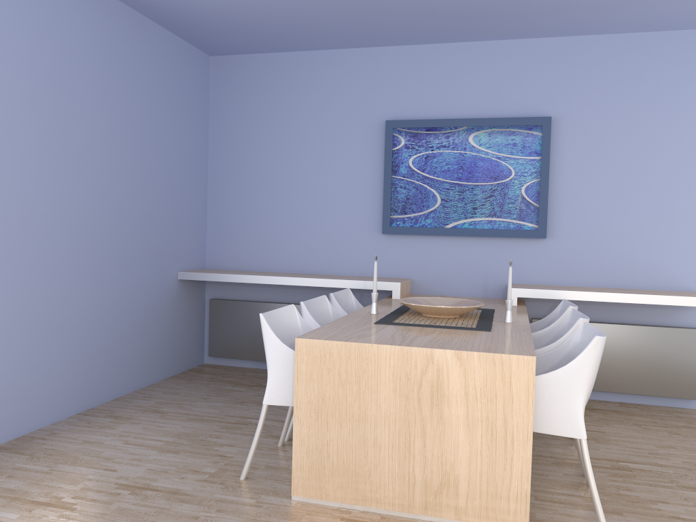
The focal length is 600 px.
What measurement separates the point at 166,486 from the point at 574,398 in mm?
1846

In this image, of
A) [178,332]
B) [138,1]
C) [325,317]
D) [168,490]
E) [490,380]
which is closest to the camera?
[490,380]

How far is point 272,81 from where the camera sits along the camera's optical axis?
5.10 metres

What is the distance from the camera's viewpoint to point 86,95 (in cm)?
376

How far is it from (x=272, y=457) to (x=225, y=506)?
1.95ft

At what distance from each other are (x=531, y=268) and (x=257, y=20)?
8.95 feet

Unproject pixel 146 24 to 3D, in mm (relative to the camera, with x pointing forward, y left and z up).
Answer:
(4337, 1450, 1700)

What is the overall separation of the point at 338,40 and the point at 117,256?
234 cm

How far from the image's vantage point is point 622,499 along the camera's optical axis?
2763 millimetres

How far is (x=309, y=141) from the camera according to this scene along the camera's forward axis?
16.5 ft

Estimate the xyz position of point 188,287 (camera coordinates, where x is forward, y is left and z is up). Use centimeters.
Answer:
(505, 134, -22)

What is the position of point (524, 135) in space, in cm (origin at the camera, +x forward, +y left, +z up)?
(451, -132, 94)

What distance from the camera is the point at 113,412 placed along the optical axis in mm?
3837

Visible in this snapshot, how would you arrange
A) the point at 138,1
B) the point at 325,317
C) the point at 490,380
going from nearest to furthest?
the point at 490,380 → the point at 325,317 → the point at 138,1

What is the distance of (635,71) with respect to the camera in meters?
4.36

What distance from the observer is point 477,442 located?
2.43m

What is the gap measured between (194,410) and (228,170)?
7.18 feet

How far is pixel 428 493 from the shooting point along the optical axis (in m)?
2.49

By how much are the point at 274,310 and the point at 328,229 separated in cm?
196

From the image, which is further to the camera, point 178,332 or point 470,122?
point 178,332

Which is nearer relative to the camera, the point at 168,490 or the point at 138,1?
the point at 168,490

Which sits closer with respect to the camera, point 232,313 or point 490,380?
point 490,380

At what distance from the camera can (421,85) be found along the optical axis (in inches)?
188
